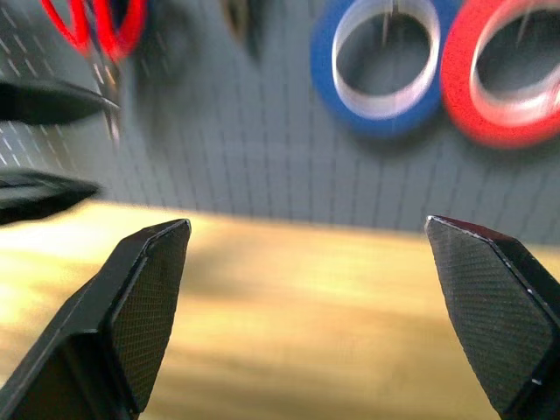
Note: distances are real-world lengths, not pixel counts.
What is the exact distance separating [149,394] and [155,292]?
2.2 cm

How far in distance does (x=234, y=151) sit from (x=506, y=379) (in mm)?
357

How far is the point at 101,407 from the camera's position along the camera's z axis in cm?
6.2

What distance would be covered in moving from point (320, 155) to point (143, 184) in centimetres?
24.8

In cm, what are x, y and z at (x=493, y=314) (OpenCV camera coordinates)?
(4.6, 2.2, 7.1)

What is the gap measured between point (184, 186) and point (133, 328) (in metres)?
0.404

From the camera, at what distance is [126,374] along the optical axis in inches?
2.48

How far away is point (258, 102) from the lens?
0.350 metres

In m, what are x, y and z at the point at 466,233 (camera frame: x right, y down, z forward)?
(0.047, 0.006, 0.083)

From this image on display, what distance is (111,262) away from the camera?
0.070m

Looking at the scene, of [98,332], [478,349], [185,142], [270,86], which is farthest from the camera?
[185,142]

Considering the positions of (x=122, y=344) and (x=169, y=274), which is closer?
(x=122, y=344)

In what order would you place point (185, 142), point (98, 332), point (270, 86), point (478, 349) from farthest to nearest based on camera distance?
point (185, 142) > point (270, 86) > point (478, 349) > point (98, 332)

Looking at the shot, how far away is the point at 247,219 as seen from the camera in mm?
400

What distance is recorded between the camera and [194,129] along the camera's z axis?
39.2 centimetres

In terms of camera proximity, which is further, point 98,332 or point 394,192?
point 394,192

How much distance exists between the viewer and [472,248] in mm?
80

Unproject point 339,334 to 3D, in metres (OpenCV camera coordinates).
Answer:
(0.054, 0.105, 0.283)

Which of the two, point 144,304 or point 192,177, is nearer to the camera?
point 144,304

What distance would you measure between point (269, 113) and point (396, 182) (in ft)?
0.504

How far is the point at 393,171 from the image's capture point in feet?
1.174

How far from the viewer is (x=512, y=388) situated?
0.066 meters

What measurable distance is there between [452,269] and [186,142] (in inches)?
14.32
